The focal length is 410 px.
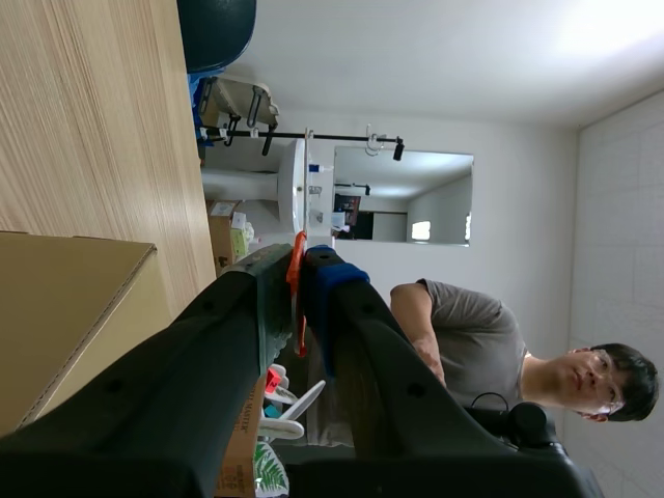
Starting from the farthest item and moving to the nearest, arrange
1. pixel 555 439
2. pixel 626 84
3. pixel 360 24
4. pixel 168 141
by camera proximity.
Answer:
pixel 626 84
pixel 360 24
pixel 555 439
pixel 168 141

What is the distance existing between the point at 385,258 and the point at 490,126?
104.8 centimetres

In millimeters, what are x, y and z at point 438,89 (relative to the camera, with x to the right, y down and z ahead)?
(520, -814, 2097)

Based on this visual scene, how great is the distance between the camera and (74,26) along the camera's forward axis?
0.889 feet

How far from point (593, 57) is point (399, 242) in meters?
1.371

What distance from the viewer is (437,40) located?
1647 mm

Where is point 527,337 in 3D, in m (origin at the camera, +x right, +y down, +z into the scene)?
(1.207, 0.581, 2.569)

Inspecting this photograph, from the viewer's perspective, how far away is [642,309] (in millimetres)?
1987

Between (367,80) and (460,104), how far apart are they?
0.582m

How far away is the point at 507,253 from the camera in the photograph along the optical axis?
254.5 centimetres

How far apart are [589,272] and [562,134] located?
0.866m

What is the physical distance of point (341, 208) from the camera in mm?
2666

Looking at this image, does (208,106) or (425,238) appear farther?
(425,238)

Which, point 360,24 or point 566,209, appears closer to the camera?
point 360,24

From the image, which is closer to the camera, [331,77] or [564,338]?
[331,77]

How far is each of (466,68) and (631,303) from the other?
1.456 metres

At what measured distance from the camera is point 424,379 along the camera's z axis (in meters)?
0.069

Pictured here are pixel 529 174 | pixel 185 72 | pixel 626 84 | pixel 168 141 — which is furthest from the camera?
pixel 529 174

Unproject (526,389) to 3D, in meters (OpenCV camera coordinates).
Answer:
(0.479, 0.364, 1.022)

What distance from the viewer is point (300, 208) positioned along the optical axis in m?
2.352

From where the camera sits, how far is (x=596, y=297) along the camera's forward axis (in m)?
2.318

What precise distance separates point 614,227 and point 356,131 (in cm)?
156.0

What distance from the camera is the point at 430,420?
6.0cm
